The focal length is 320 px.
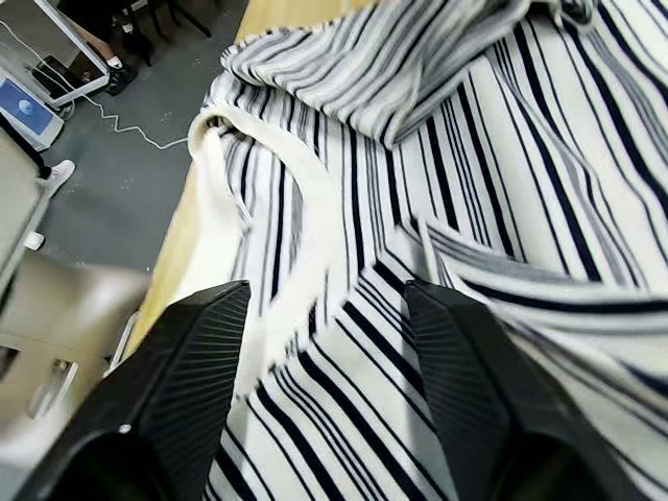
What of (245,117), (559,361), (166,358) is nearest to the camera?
(166,358)

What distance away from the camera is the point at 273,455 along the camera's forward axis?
9.8 centimetres

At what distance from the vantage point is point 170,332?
0.216ft

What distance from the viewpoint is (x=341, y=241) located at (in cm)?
12.7

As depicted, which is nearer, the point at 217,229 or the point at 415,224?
the point at 415,224

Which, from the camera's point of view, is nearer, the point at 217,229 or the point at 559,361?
the point at 559,361

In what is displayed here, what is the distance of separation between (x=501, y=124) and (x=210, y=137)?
14.8cm

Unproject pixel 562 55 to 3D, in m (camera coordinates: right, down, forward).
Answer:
(0.092, -0.086, 0.126)

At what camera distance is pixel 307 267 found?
0.13 meters

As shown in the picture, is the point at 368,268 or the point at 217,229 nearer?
the point at 368,268

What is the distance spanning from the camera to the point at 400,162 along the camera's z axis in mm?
136

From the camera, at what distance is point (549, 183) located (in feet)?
0.34

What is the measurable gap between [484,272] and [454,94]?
0.09 meters

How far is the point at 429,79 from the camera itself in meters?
0.14

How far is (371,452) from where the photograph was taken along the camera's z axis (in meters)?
0.09

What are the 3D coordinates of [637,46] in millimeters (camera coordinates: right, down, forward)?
(116, -85, 117)

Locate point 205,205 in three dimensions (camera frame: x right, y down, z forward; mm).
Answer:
(-66, -33, 162)

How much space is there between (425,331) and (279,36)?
191 mm

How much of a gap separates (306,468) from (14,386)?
0.400 ft

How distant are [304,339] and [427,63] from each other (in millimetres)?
130

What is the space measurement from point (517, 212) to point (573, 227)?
0.02m

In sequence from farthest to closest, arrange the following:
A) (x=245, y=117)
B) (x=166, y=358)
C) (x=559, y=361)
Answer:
(x=245, y=117) > (x=559, y=361) > (x=166, y=358)

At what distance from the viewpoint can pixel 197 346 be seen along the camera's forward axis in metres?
0.07
